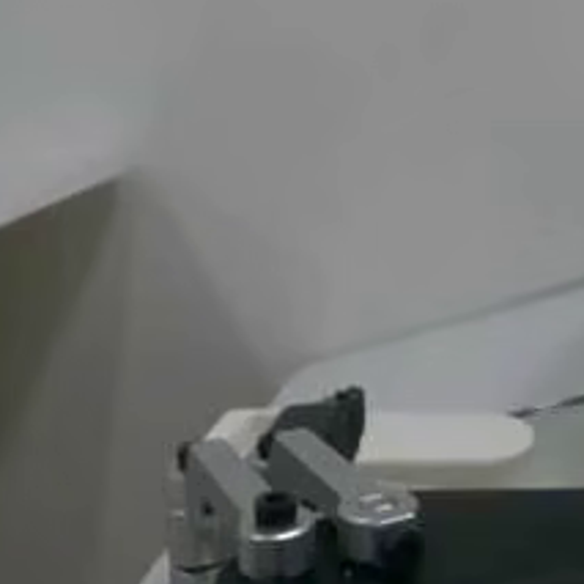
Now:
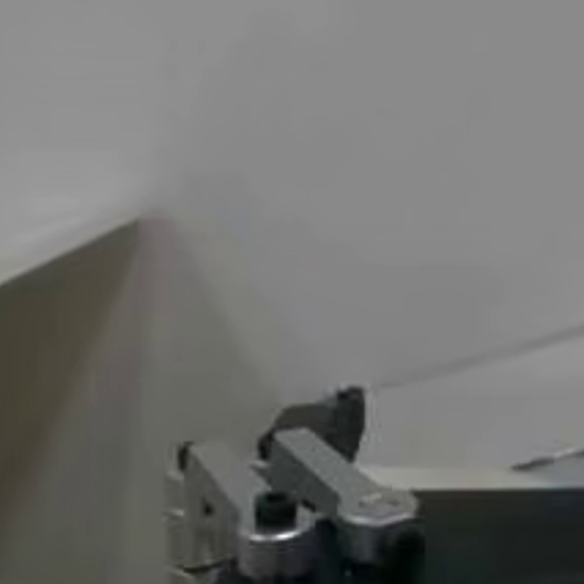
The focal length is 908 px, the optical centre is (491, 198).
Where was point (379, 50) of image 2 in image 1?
[359, 4]
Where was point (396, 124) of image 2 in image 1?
[377, 79]
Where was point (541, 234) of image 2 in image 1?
[524, 190]
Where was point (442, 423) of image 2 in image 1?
[425, 379]
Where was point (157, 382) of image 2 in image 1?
[138, 343]
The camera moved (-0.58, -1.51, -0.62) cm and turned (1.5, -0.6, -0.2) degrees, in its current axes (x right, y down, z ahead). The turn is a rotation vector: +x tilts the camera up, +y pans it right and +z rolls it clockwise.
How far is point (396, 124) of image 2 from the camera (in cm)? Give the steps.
In image 1: (377, 79)
Lens distortion: small
Without the rotation = (377, 79) rotated by (-1.5, 0.6, 0.2) degrees = (387, 103)
Disparity in y = 103 - 124 = -21 px
Pixels from centre = 103 - 198 = -95 px
Depth = (focal length * move down - pixels from centre * move ahead) / disparity = (908 * (-1.51) - (-95) * (-0.62)) / (-21) = (-1371.08 - 58.9) / (-21) = -1429.98 / (-21) = 68.1 cm
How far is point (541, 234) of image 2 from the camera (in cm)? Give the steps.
In image 1: (524, 190)
Lens distortion: small
Without the rotation = (524, 190) rotated by (-1.5, 0.6, 0.2) degrees = (534, 214)
Disparity in y = 214 - 234 = -20 px
Pixels from centre = 214 - 198 = 16 px
Depth = (focal length * move down - pixels from centre * move ahead) / disparity = (908 * (-1.51) - 16 * (-0.62)) / (-20) = (-1371.08 - (-9.92)) / (-20) = -1361.16 / (-20) = 68.1 cm
